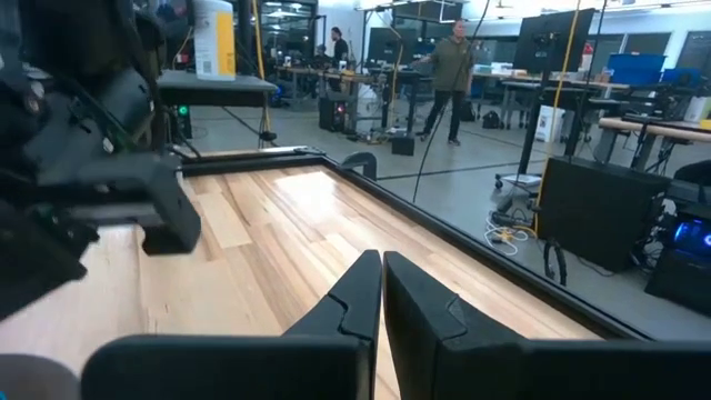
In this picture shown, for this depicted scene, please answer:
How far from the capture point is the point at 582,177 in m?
2.06

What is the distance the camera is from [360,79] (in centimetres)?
422.7

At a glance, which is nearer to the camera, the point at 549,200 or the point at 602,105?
the point at 549,200

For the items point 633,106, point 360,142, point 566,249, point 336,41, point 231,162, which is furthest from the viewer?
point 336,41

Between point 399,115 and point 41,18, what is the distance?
467.0cm

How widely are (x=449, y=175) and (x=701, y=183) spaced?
1.75 meters

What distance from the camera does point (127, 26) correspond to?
20.3 centimetres

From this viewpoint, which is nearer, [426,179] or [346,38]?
[426,179]

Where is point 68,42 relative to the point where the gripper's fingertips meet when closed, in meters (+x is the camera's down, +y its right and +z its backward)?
(-0.100, -0.157, -0.075)

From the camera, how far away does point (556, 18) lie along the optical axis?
89.76 inches

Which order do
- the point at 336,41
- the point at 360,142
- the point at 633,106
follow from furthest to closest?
the point at 336,41, the point at 360,142, the point at 633,106

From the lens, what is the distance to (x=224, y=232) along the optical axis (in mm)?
512

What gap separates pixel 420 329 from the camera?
0.07 m

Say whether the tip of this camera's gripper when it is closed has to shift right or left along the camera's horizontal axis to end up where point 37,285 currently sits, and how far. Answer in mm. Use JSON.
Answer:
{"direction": "left", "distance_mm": 160}

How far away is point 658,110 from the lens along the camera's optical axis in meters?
2.40

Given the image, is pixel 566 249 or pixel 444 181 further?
pixel 444 181

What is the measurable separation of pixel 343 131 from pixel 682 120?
10.217 ft

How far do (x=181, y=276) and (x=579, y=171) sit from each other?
7.413 ft

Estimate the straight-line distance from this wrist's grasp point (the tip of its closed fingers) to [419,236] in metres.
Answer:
0.45

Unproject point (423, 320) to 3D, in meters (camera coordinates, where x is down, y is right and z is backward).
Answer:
(0.021, 0.013, -0.065)

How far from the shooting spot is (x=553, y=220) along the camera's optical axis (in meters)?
2.22

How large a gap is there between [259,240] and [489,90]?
16.648 feet

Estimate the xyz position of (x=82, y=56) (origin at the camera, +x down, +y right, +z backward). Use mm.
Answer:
(-78, -144, -191)

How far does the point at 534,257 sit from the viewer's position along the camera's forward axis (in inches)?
82.60

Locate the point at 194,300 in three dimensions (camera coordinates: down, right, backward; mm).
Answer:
(102, -163, -371)

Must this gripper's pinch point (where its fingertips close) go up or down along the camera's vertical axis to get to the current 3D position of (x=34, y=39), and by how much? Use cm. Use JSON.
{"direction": "up", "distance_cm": 9.9}

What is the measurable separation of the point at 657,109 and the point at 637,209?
1.00 m
